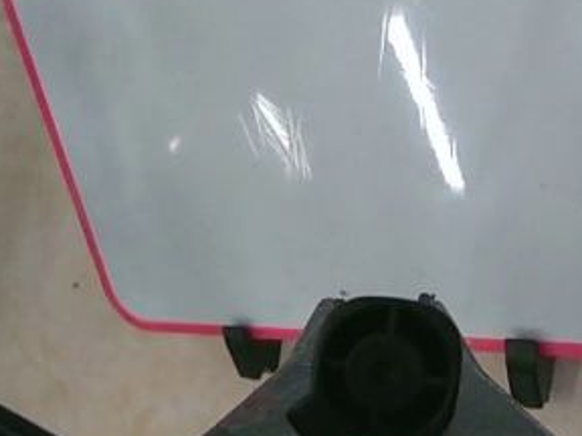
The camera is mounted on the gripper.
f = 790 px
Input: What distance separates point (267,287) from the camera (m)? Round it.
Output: Roughly 0.38 metres from the viewpoint.
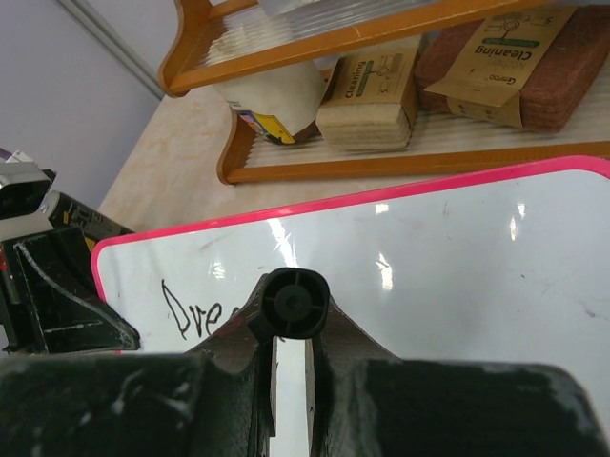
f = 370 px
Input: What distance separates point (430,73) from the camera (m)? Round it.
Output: Roughly 0.38 metres from the viewpoint.
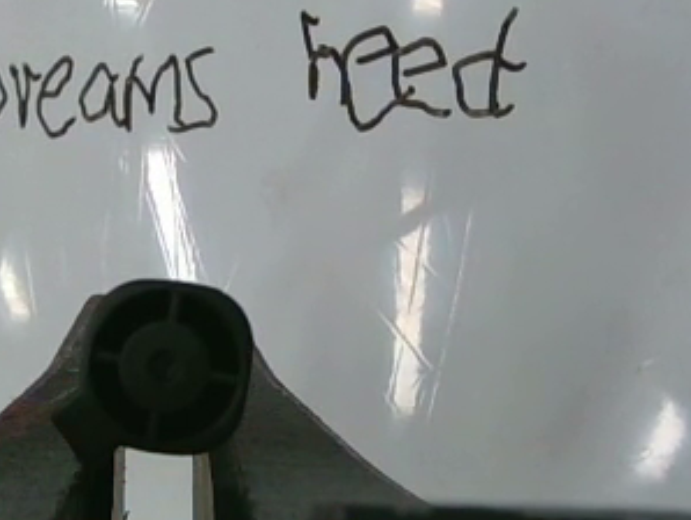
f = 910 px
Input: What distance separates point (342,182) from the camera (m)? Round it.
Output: Roughly 0.29 metres from the viewpoint.
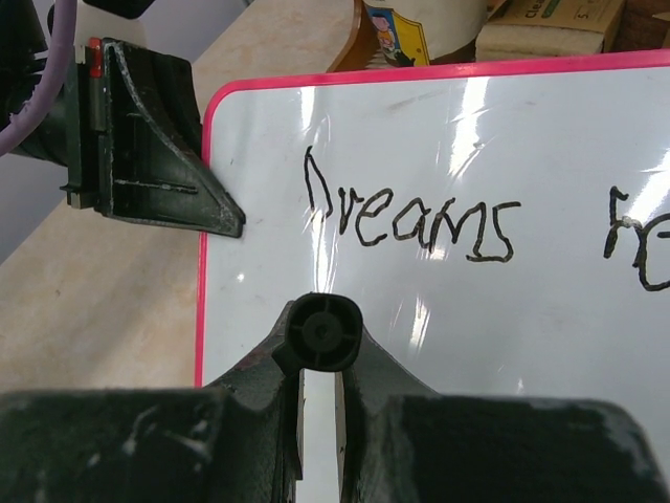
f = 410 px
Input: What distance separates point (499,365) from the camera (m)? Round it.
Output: Roughly 0.18 metres from the viewpoint.
